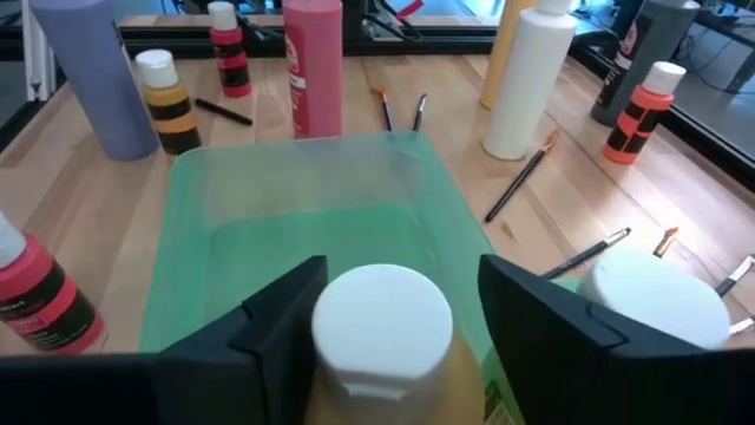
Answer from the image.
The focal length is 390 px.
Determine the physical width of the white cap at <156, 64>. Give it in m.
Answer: ~0.025 m.
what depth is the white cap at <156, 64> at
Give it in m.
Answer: ~0.302 m.
